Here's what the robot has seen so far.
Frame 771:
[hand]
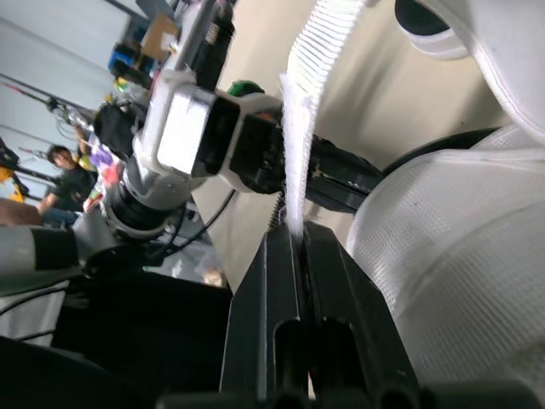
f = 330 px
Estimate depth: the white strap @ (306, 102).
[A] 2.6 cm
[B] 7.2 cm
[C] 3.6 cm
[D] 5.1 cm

B

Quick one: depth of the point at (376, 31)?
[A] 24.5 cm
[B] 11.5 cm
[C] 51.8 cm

A

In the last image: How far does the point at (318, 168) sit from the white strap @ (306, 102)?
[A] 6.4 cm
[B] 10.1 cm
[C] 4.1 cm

B

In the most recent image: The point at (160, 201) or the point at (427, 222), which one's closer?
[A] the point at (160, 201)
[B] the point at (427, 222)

B

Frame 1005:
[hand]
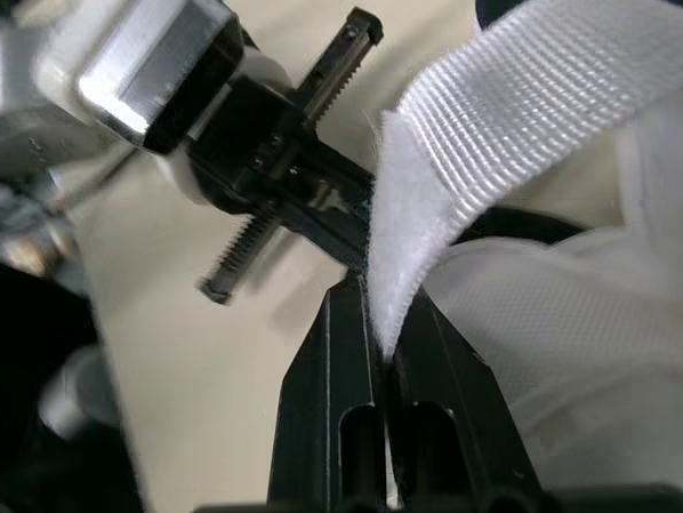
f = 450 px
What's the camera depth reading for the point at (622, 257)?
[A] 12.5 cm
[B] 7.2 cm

A

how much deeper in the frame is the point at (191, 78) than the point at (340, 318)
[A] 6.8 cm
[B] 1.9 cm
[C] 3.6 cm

C

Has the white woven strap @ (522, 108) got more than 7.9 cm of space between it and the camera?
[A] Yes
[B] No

B

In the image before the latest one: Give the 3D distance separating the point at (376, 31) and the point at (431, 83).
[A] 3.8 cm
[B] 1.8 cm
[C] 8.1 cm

C

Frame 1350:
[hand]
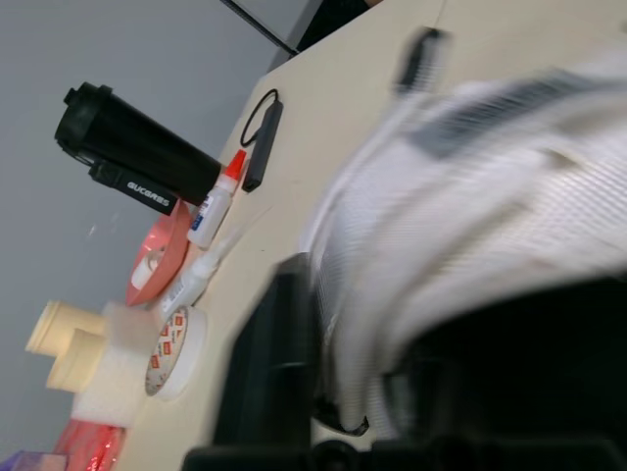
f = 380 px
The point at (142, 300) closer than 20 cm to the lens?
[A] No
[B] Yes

A

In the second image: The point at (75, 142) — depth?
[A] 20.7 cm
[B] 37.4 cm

A

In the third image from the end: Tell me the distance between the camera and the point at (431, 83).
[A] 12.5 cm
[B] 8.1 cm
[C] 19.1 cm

C

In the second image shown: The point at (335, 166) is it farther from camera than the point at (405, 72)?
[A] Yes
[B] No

B

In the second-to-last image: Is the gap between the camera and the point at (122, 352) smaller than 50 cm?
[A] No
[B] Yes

B

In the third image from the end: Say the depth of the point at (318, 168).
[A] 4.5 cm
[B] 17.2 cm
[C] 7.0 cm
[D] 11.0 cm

B

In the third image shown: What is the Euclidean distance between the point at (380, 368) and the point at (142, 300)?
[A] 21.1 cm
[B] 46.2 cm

B

